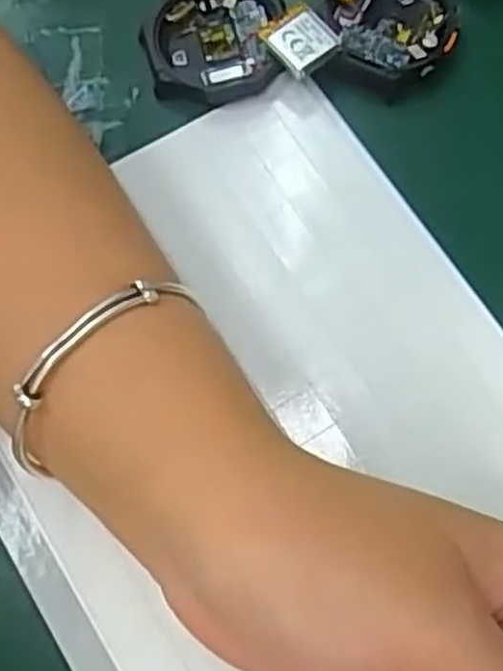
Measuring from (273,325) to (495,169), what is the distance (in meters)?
0.102

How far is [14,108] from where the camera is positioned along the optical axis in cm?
23.6

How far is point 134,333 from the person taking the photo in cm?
20.3

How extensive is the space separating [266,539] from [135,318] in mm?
67

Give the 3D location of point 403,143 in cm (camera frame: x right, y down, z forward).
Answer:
(5.8, -7.2, 28.7)

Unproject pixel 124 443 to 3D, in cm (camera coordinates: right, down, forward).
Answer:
(-2.9, 2.6, 19.2)

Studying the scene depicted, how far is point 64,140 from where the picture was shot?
0.244 metres

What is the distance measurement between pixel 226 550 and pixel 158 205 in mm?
145

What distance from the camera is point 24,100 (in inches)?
9.39

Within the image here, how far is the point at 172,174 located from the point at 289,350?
76mm

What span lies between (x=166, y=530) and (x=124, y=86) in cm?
17.5

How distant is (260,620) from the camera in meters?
0.168

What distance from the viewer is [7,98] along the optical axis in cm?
23.5

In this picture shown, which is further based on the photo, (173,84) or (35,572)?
(173,84)

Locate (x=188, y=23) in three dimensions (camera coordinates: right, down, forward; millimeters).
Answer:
(-21, -114, 295)

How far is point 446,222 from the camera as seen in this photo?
0.277 meters

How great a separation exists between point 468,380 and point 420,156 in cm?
9.0

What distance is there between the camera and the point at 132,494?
0.634 ft

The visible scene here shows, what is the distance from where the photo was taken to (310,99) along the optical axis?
288mm
